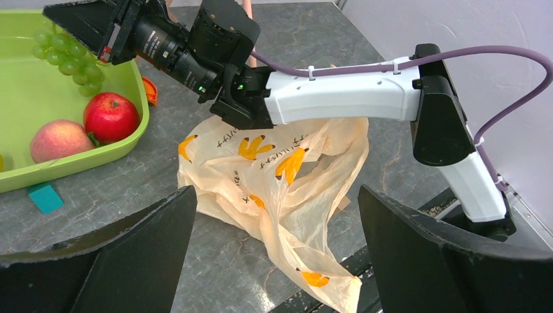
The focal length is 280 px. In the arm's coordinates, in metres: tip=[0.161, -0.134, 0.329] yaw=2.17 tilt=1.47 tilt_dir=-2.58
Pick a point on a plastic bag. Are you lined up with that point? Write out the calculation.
Plastic bag: at (275, 199)
Spot straight below the gripper: (212, 288)
Offset right in the image ≈ 0.058 m
Offset up in the image ≈ 0.094 m
Image right, in the arm's axes = (cos(yaw), sin(yaw)) = (cos(2.17), sin(2.17)) = (-0.564, 0.826)
Image up, in the arm's axes = (-sin(yaw), cos(yaw)) = (-0.826, -0.564)
Move = offset right × image right + offset up × image up = 0.058 × (-0.564, 0.826) + 0.094 × (-0.826, -0.564) = (-0.110, -0.005) m
New position = tip + move = (0.161, -0.134) + (-0.110, -0.005) = (0.051, -0.139) m
Length of the move = √((-0.110)² + (-0.005)²) = 0.110 m
Lined up (within 0.02 m)? 0.110 ≥ 0.02, so no
